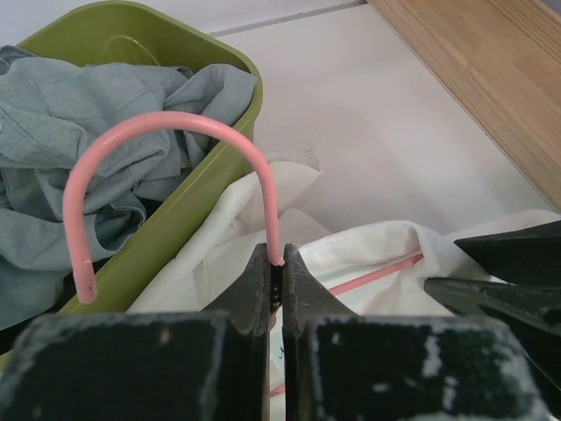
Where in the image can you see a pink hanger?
[271, 206]

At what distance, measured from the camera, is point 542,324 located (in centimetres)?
12.5

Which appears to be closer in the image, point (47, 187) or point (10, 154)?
point (10, 154)

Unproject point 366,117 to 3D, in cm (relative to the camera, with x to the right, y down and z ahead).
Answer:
(13.6, -15.1, 55.3)

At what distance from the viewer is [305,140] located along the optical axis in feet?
1.738

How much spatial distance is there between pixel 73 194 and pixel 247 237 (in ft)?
1.175

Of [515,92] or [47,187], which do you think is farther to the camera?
[515,92]

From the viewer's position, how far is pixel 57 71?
283 mm

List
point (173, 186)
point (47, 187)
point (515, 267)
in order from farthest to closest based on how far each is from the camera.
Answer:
point (173, 186) > point (47, 187) > point (515, 267)

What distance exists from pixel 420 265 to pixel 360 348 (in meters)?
0.169

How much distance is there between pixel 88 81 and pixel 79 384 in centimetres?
31.9

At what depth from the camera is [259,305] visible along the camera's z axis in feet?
0.280

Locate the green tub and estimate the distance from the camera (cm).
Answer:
(197, 197), 32.9 cm

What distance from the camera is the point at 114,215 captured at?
0.313m

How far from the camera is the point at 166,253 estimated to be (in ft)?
1.129

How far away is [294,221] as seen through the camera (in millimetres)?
466

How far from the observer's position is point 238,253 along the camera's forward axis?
0.436 meters

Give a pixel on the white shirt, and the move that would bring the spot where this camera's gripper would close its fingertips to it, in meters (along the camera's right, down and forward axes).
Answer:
(377,250), offset (0.054, 0.003, 0.040)

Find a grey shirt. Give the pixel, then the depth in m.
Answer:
(88, 105), 0.286 m

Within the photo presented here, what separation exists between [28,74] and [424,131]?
1.671 feet

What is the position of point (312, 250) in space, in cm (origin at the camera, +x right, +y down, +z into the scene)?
(1.6, 2.1, 18.3)
